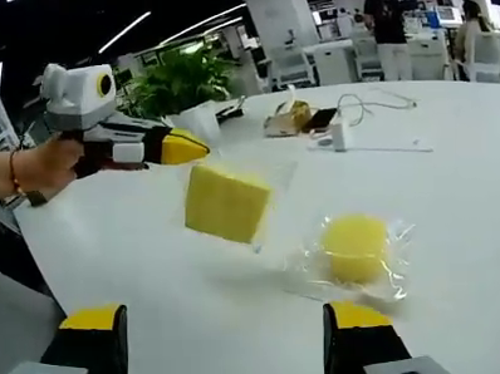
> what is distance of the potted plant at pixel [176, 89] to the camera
69.5 cm
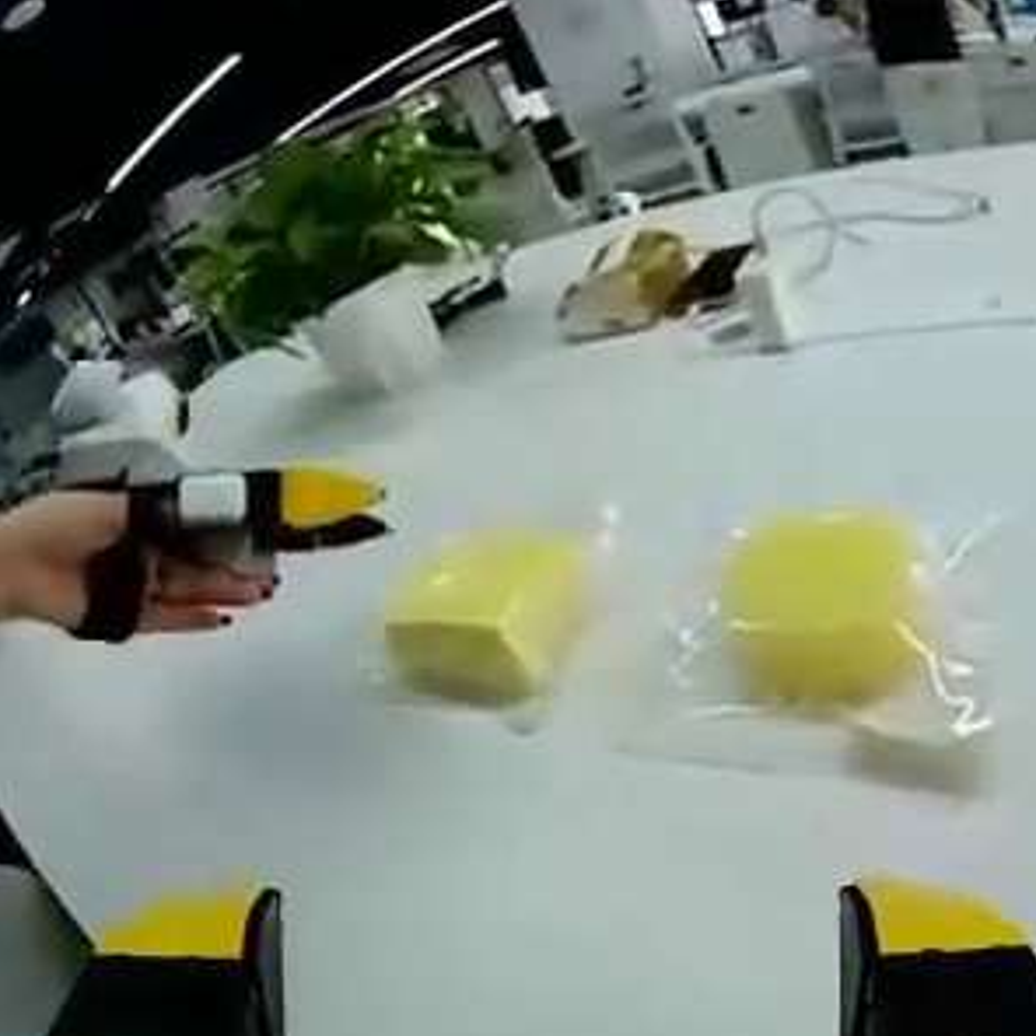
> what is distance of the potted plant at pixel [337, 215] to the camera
71.7 cm
